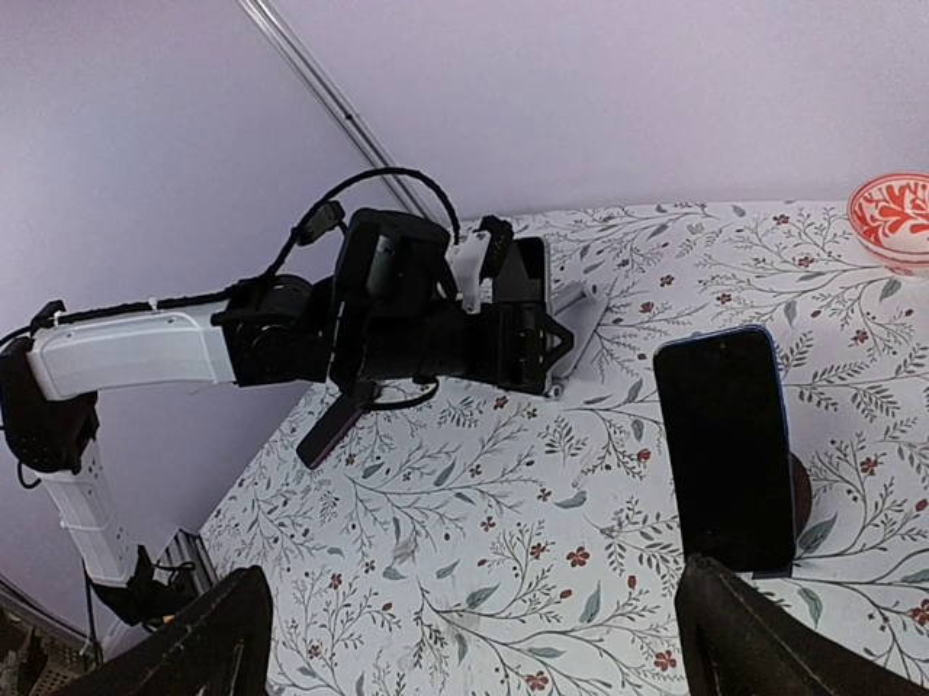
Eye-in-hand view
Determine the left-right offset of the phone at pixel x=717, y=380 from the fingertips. Estimate: 13.4 cm right.
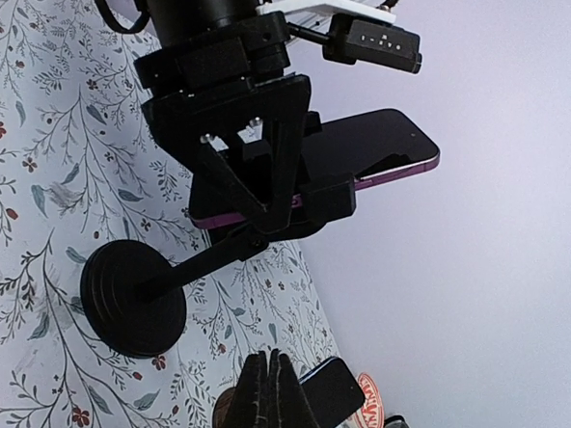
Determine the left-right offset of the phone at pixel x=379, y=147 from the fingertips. Estimate: 6.6 cm right.
